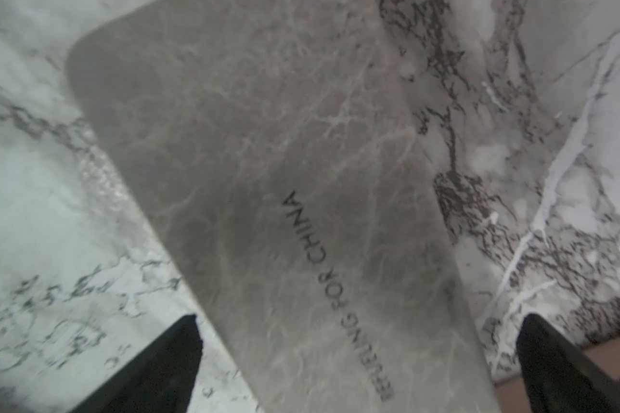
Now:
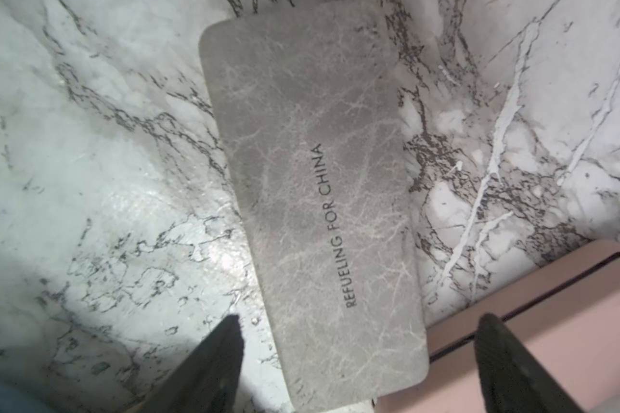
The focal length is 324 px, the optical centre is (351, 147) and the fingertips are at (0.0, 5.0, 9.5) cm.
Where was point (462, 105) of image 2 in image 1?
[508, 139]
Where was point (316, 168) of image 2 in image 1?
[296, 227]
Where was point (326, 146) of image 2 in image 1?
[304, 192]
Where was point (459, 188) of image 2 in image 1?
[490, 247]
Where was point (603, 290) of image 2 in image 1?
out of view
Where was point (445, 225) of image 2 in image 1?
[466, 291]
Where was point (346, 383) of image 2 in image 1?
out of view
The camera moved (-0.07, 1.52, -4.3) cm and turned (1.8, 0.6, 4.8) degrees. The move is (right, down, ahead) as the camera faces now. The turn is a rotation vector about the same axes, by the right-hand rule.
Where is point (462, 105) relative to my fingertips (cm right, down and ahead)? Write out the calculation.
In image 1: (508, 139)
Lens distortion: small
Corrected for the turn = (508, 139) rotated by (-1.8, -0.6, -4.8) degrees = (503, 136)
Disparity in x = 503 - 462 = 41 px
Pixels from centre = 503 - 351 = 152 px
Depth = (focal length × move right - pixels from centre × move ahead) / disparity = (324 × (-0.07) - 152 × (-4.3)) / 41 = (-22.68 - (-653.6)) / 41 = 630.92 / 41 = 15.4 cm
Right of the camera = (x - centre x) × depth / focal length = (462 - 351) × 15.4 / 324 = 5.3 cm
Down from the camera = (y - centre y) × depth / focal length = (105 - 147) × 15.4 / 324 = -2.0 cm
Offset = (right, down, depth) - fingertips = (5.3, -2.0, 15.4) - (0.0, 5.0, 9.5) = (5.3, -7.0, 5.9) cm
Is that point where the fingertips would close? no
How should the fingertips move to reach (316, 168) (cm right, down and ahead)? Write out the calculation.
In image 1: (296, 227)
Lens distortion: small
Corrected for the turn = (296, 227) rotated by (-1.8, -0.6, -4.8) degrees = (299, 243)
Disparity in y = 243 - 168 = 75 px
Pixels from centre = 243 - 147 = 96 px
Depth = (focal length × move down - pixels from centre × move ahead) / disparity = (324 × 1.52 - 96 × (-4.3)) / 75 = (492.48 - (-412.8)) / 75 = 905.28 / 75 = 12.1 cm
Right of the camera = (x - centre x) × depth / focal length = (316 - 351) × 12.1 / 324 = -1.3 cm
Down from the camera = (y - centre y) × depth / focal length = (168 - 147) × 12.1 / 324 = 0.8 cm
Offset = (right, down, depth) - fingertips = (-1.3, 0.8, 12.1) - (0.0, 5.0, 9.5) = (-1.3, -4.2, 2.6) cm
Is that point where the fingertips would close? no
